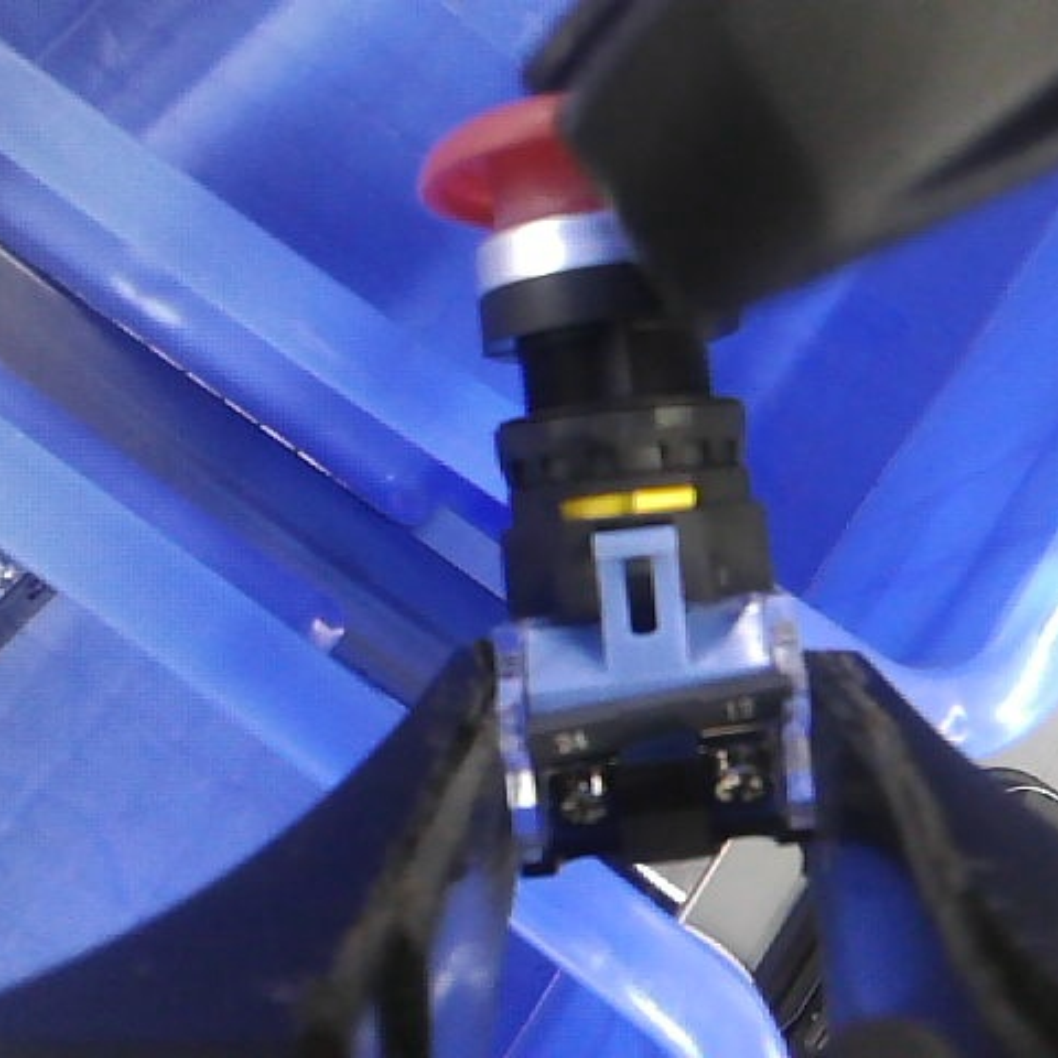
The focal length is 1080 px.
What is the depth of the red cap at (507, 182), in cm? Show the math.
Physical size ~ 1.2 cm
Endpoints: (490, 112), (517, 223)
Apparent size = sqrt((517 - 490)**2 + (223 - 112)**2) = 114 px
Distance from the camera = focal length * physical size / apparent size = 1080 * 1.2 / 114 = 11.4 cm
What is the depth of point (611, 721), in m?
0.114
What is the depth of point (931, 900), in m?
0.082
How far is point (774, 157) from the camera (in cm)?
9.1
